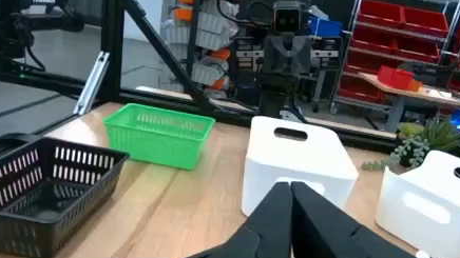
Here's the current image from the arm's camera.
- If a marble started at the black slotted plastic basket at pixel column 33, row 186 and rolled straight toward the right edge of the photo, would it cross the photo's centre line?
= yes
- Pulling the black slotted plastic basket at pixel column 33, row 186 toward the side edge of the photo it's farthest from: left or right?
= right
